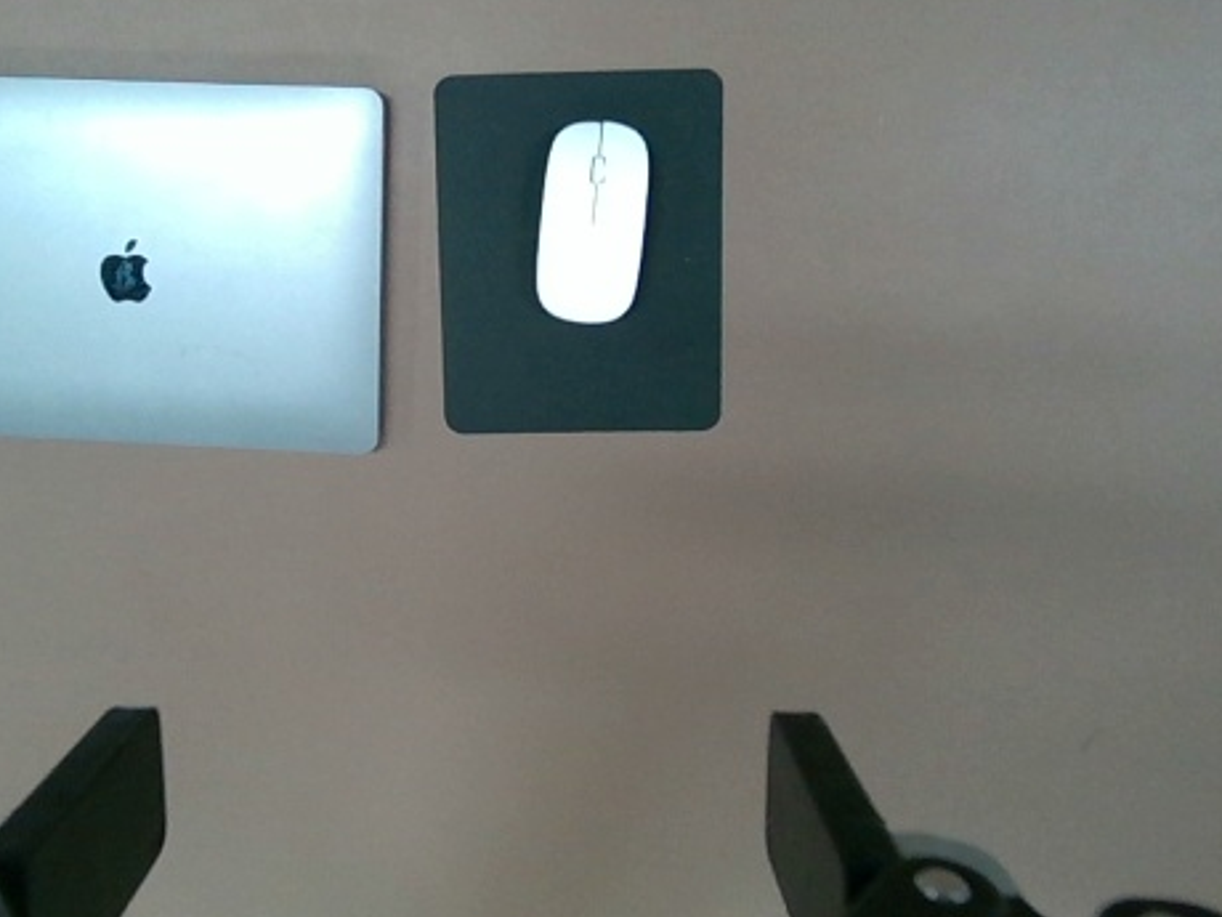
I want to know how far the mat is from the camera. Tell me briefly.

Close to 24.1 in.

How wide should I open the fingers to get around the mat? Answer in a sentence.

I'd estimate 6.4 in.

what is distance of the closed silver laptop to the camera
Tell me briefly.

Roughly 23.7 in.

